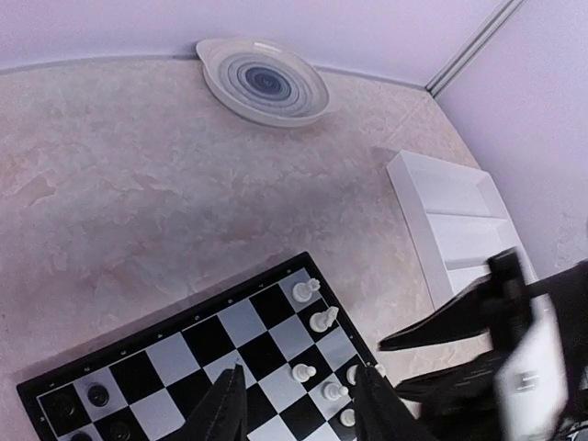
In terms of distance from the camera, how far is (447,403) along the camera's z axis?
146 millimetres

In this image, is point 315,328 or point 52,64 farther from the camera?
point 52,64

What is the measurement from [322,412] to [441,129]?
23.86 inches

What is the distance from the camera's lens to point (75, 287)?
0.22 meters

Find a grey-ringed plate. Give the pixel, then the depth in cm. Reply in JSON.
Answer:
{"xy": [265, 81], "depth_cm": 42.9}

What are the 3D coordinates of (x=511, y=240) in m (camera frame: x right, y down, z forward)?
(0.400, 0.035, 0.509)

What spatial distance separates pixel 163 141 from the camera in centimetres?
32.3

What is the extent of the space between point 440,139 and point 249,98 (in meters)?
0.41

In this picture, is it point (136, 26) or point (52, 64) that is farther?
point (136, 26)

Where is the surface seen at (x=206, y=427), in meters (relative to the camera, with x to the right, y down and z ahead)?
(-0.020, 0.046, 0.061)

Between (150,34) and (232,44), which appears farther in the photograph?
(232,44)

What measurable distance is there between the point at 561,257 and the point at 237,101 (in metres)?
0.73

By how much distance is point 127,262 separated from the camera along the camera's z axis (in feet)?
0.82

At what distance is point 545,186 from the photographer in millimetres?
570

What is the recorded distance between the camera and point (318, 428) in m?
0.23

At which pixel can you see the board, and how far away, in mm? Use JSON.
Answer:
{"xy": [229, 354], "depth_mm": 236}

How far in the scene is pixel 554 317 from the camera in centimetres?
11.4

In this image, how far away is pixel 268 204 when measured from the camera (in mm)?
343

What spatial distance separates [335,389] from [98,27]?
504 mm
